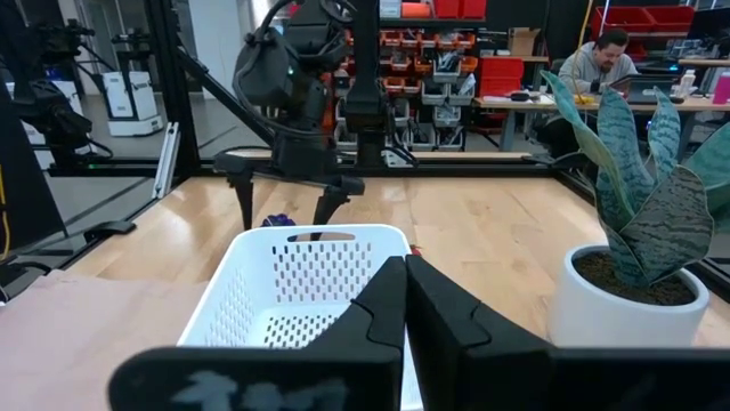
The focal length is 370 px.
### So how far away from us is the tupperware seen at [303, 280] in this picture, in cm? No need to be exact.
Maybe 35 cm.

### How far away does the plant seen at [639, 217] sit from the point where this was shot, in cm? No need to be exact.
Roughly 24 cm.

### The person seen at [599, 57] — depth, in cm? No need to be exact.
241 cm.

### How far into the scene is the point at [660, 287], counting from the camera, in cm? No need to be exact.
Roughly 28 cm from the viewpoint.

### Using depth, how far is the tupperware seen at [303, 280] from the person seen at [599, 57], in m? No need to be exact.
Somewhere around 2.81 m.

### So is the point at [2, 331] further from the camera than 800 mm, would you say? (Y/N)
N

